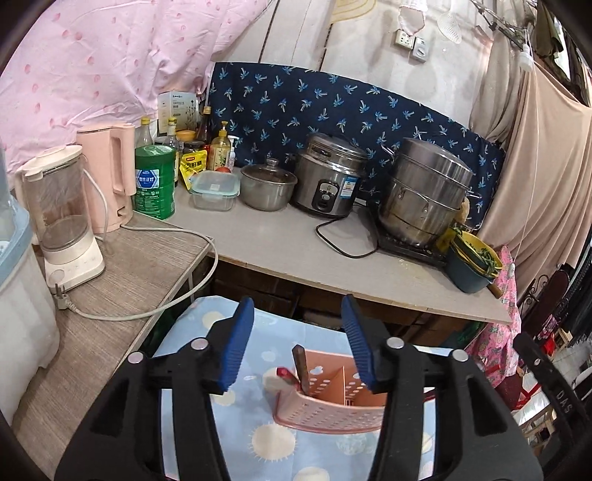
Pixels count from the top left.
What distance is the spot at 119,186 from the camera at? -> 36.8 centimeters
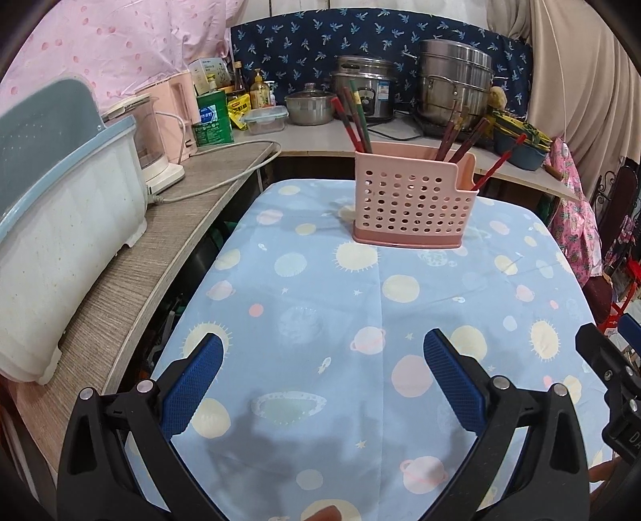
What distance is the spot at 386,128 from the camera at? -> 74.8 centimeters
